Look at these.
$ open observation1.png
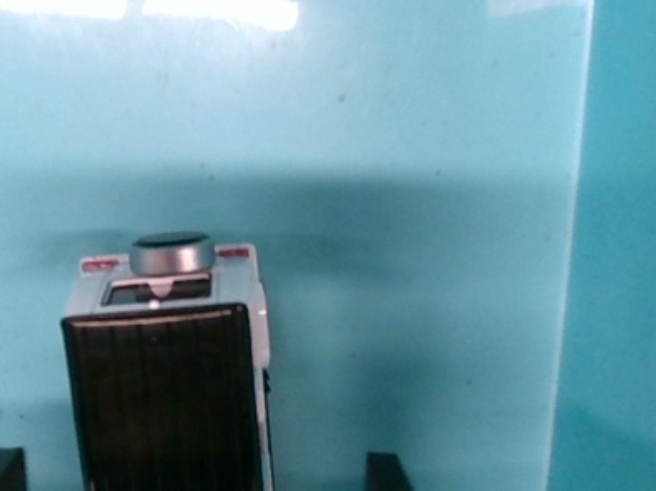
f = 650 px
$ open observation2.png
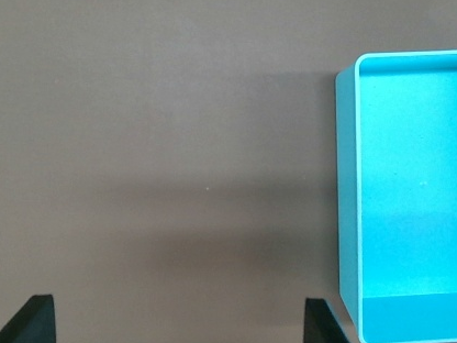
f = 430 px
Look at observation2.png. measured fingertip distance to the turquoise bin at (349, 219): 37 centimetres
